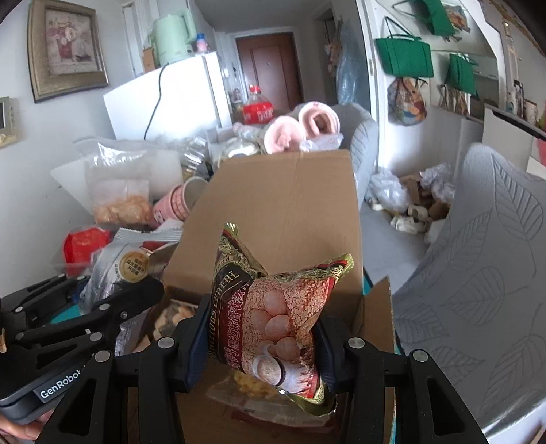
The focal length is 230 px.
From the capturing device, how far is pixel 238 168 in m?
0.375

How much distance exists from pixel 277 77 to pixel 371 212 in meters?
2.755

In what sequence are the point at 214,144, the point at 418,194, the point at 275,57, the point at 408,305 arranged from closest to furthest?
the point at 408,305
the point at 214,144
the point at 418,194
the point at 275,57

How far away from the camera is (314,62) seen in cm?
249.1

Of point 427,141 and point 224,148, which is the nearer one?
point 224,148

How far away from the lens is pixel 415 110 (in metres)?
1.322

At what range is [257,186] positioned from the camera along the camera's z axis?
32.5 centimetres

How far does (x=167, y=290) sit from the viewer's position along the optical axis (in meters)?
0.251

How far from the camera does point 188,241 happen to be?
268 mm

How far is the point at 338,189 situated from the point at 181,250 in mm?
214

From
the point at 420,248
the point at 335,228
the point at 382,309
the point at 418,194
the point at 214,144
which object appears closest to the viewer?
the point at 382,309

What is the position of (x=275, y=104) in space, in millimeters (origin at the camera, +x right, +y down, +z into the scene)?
(65, -1949, 3358)

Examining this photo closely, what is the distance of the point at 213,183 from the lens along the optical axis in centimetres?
35.6

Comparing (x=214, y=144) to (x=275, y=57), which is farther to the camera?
(x=275, y=57)

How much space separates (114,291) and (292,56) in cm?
391.7

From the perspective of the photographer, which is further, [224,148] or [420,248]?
[420,248]

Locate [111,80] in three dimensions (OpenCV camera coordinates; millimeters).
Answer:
(-827, -777, 780)

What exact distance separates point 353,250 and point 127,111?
3.142 ft

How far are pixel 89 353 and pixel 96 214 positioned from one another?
47.4cm

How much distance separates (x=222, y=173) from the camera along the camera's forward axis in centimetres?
37.4

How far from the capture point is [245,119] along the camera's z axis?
0.652m

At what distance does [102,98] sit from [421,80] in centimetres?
214.2

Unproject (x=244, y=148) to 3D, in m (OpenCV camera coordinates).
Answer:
(-0.055, -0.147, 0.426)
